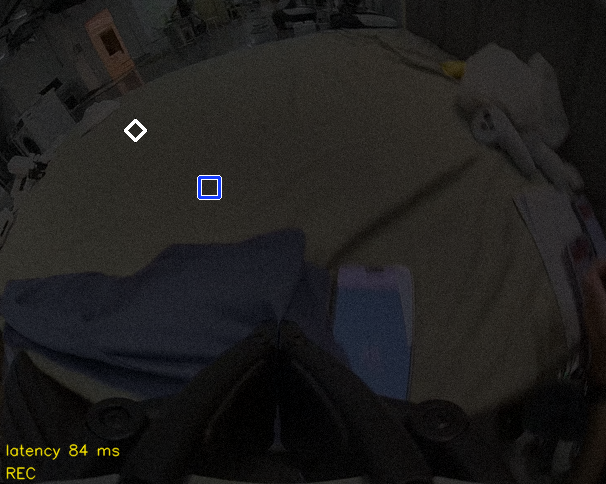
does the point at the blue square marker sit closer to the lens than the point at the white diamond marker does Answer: yes
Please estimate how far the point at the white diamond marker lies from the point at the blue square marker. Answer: It's about 16.2 inches.
